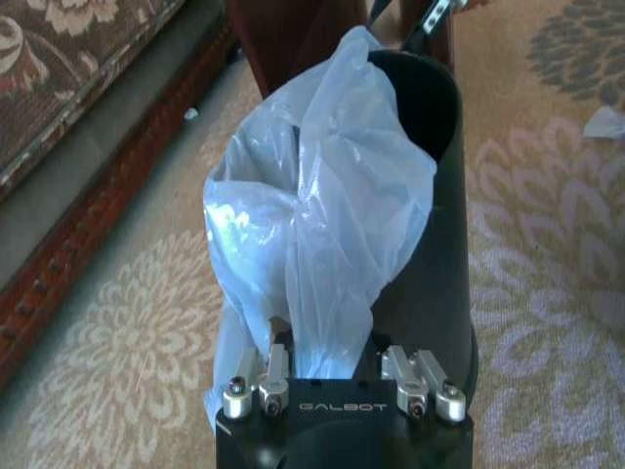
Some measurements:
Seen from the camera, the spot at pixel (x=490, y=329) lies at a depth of 40cm.
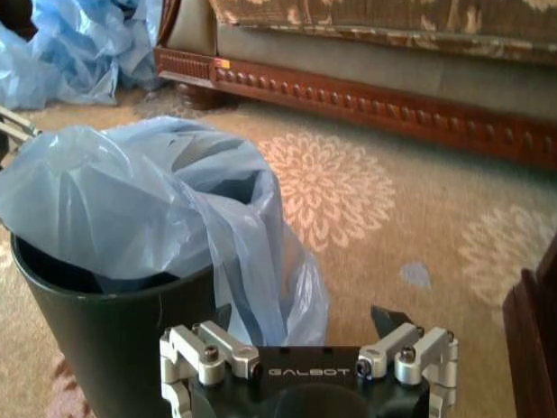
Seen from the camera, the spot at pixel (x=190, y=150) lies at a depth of 32cm.
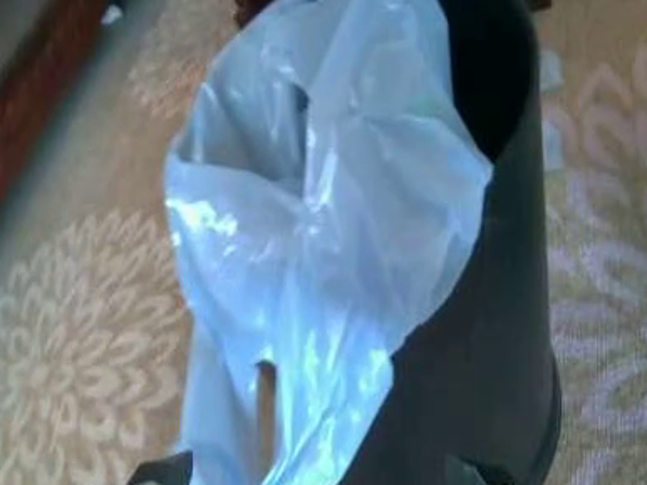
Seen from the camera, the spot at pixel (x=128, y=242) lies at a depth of 78cm.
